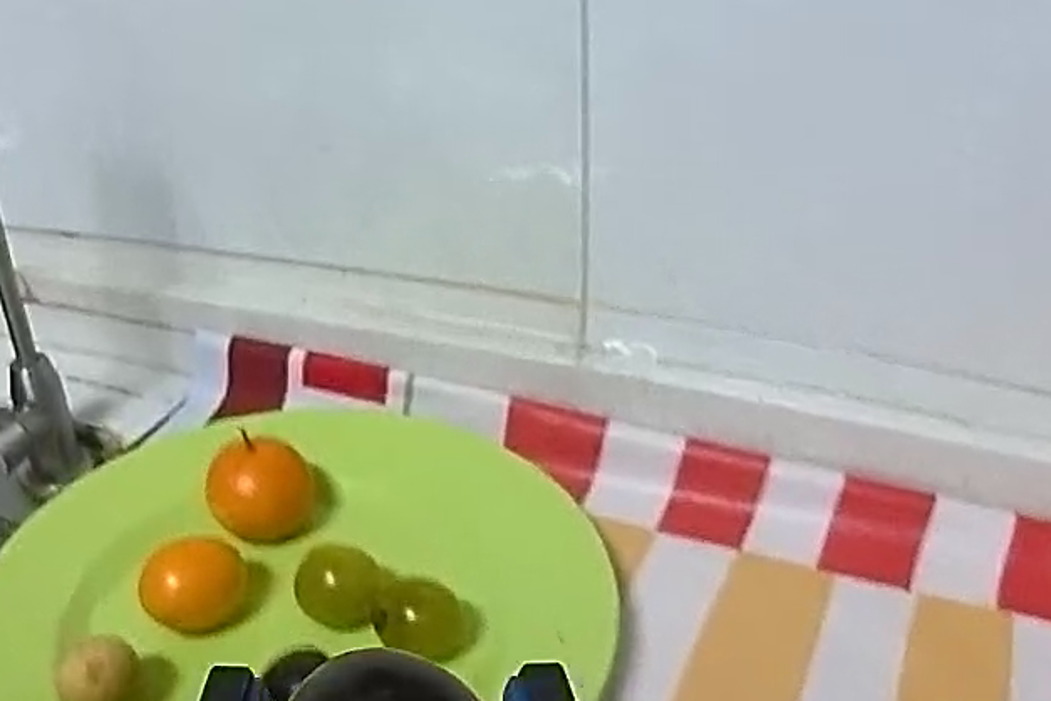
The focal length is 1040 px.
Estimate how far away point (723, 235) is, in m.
0.359
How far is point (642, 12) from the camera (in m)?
0.328
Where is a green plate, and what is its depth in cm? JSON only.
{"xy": [448, 503], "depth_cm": 38.0}
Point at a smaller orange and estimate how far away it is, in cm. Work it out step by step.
Location: (196, 579)
Edge pixels: (138, 584), (247, 584)
Size in pixels = 247 - 138 = 109 px
Real size ≈ 3.6 cm
Distance from the camera = focal length · real size / size in pixels = 1040 · 3.6 / 109 = 34.3 cm
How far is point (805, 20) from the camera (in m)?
0.303
